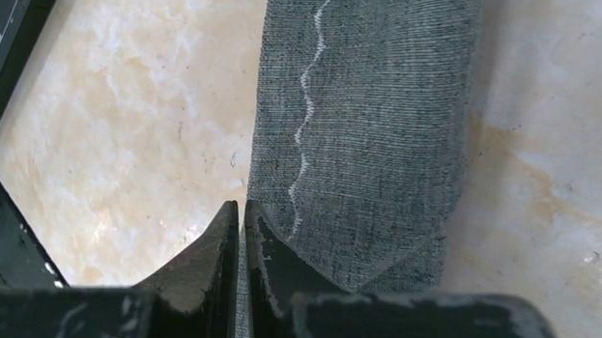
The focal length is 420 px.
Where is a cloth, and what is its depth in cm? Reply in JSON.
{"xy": [374, 14], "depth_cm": 15.0}
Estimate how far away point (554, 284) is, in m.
0.139
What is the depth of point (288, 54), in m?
0.166
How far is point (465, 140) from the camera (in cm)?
13.9
